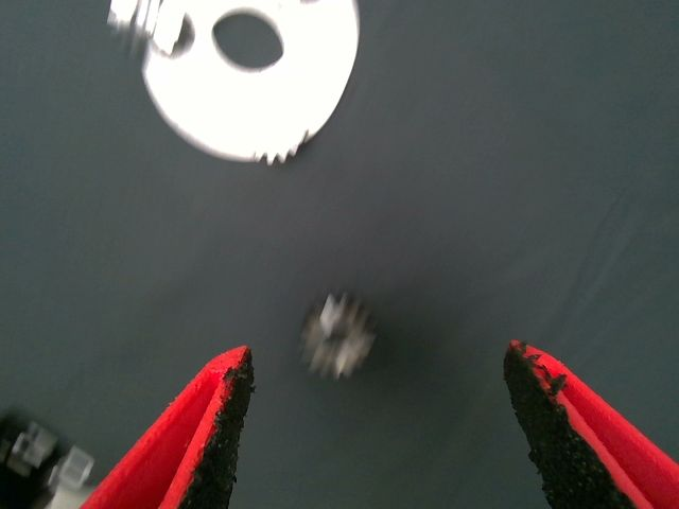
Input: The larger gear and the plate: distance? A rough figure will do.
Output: 170 mm
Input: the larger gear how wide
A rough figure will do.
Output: 51 mm
